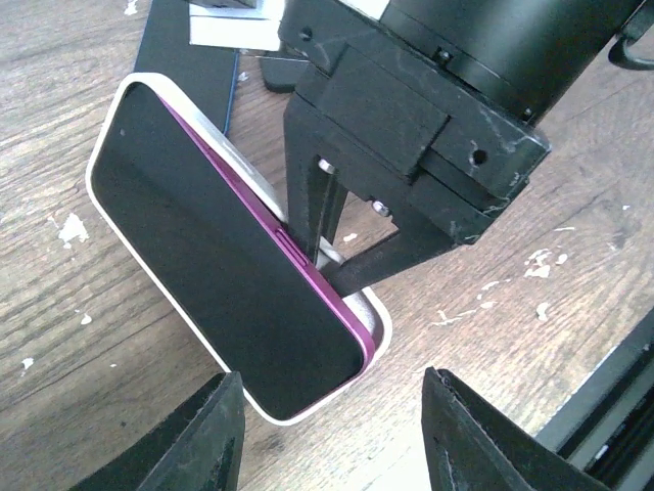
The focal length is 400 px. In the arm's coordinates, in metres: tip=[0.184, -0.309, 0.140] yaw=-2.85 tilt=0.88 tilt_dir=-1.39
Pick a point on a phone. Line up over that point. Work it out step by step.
Phone: pixel (169, 183)
Where the gripper would land: (310, 411)
Error right in the picture ≈ -0.060 m
Error up in the picture ≈ 0.084 m
Picture right, in the arm's axes = (cos(yaw), sin(yaw)) = (cos(-2.85), sin(-2.85)) = (-0.958, -0.287)
Picture up, in the arm's axes = (-sin(yaw), cos(yaw)) = (0.287, -0.958)
Move = error right × picture right + error up × picture up = -0.060 × (-0.958, -0.287) + 0.084 × (0.287, -0.958) = (0.082, -0.063) m
Target = tip + move = (0.184, -0.309) + (0.082, -0.063) = (0.266, -0.372) m
Distance to move = √(0.082² + (-0.063)²) = 0.103 m
Lined up before moving (within 0.02 m)? 0.103 ≥ 0.02, so no
